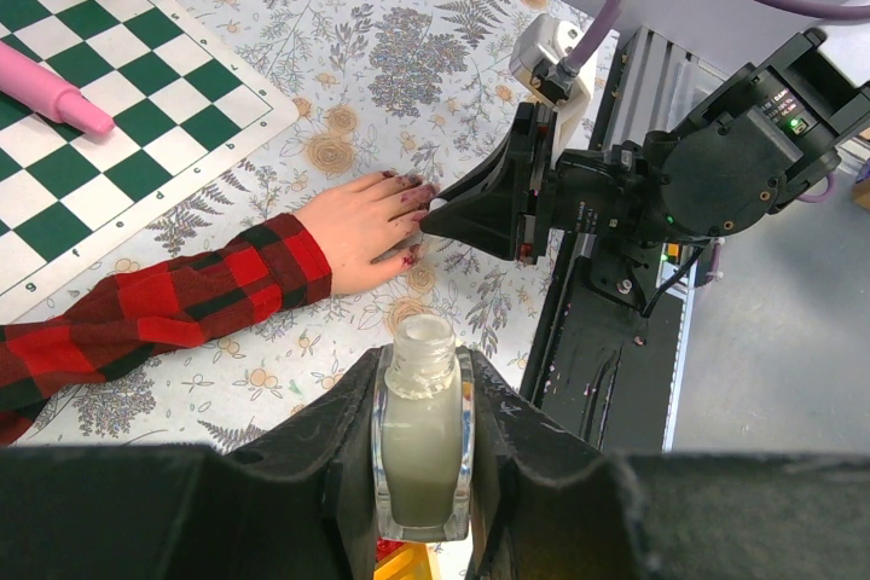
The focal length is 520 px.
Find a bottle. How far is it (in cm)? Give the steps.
Pixel: (424, 389)
Opposite edges: (422, 314), (422, 540)
Size in the image = 540 - 314 = 226 px
Physical size ≈ 5.0 cm
Depth = focal length * physical size / size in the image = 520 * 5.0 / 226 = 11.5 cm
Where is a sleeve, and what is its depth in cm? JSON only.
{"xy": [157, 308], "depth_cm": 33.5}
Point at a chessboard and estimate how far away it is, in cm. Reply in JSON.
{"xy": [36, 193], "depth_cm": 38.8}
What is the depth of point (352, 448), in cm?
8.6
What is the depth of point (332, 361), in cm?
40.7
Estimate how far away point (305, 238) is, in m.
0.39
